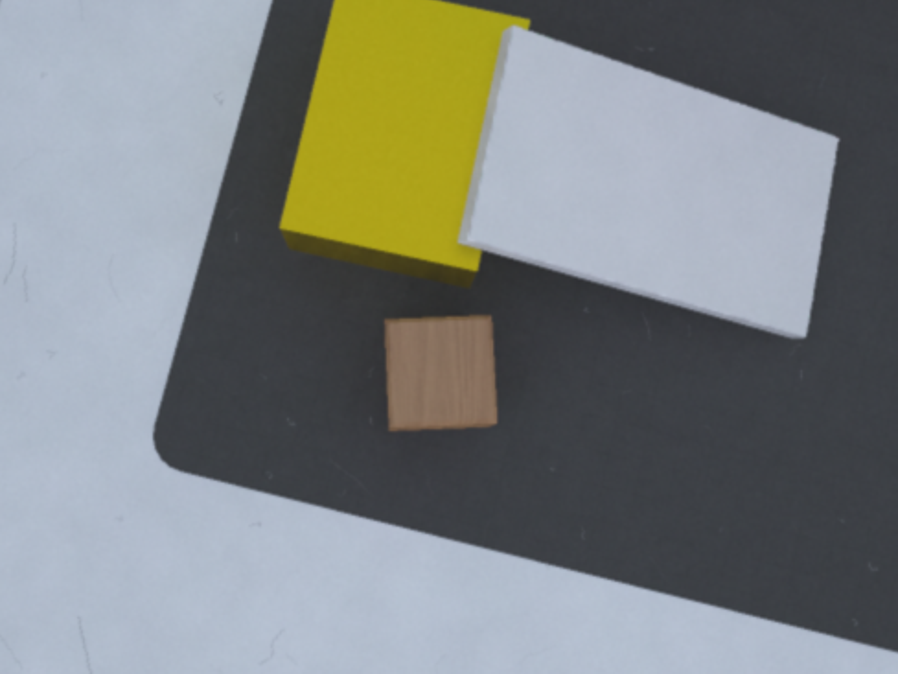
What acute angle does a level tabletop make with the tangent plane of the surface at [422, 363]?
Around 0°

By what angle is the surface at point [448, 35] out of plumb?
Around 90°

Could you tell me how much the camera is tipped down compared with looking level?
Around 83°

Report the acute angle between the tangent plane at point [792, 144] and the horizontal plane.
Around 19°

